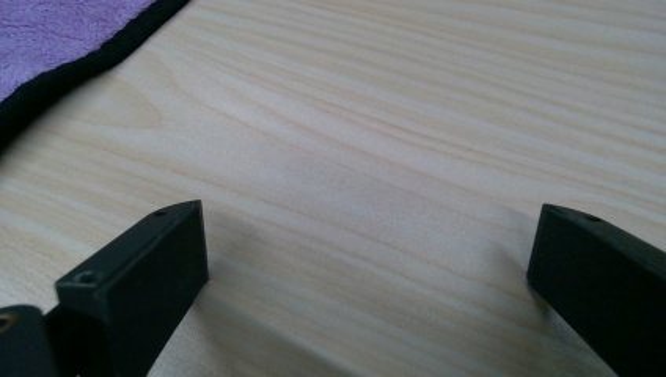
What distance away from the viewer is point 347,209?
106mm

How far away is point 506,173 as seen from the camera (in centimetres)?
11.2

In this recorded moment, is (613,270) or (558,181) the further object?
(558,181)

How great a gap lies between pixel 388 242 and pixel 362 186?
20 millimetres

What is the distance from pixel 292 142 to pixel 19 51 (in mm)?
119

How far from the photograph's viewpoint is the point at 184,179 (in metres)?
0.11

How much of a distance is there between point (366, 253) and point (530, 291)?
0.152 feet

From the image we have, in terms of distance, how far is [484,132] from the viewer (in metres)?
0.12

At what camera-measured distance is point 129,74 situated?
0.434 ft

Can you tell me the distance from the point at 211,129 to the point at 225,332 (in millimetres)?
68

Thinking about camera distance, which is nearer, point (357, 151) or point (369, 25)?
point (357, 151)

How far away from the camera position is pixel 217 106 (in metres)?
0.12

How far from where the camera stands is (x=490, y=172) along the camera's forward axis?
112mm

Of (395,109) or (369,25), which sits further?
(369,25)

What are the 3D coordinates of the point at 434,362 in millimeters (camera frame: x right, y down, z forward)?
(26, 44, 86)

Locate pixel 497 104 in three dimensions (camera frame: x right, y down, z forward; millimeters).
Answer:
(61, -31, 126)

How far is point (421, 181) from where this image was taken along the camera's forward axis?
0.11 m

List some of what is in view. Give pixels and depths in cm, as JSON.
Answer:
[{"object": "cloth", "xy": [55, 38], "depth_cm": 13.8}]
